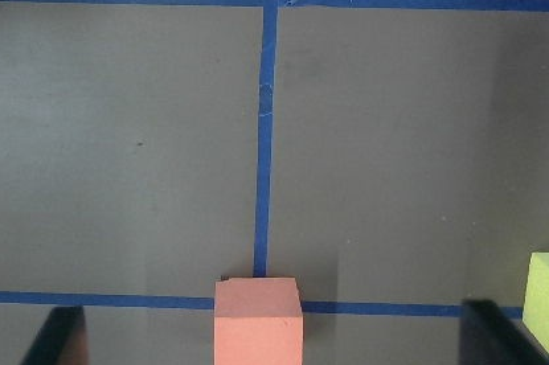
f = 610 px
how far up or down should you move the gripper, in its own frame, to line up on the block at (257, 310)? down 0.116 metres
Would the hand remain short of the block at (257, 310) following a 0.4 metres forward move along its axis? nope
